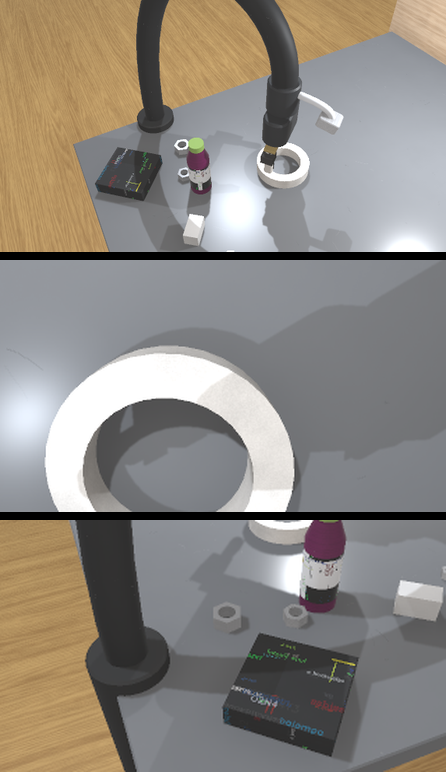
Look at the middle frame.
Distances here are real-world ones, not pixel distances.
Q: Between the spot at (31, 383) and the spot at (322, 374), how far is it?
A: around 6 in
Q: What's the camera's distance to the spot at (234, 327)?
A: around 7 in
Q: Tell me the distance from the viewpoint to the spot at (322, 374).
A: around 7 in
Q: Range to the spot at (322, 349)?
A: around 7 in
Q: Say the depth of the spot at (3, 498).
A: around 7 in
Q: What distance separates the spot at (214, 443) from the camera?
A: around 7 in
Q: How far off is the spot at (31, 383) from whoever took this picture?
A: around 7 in
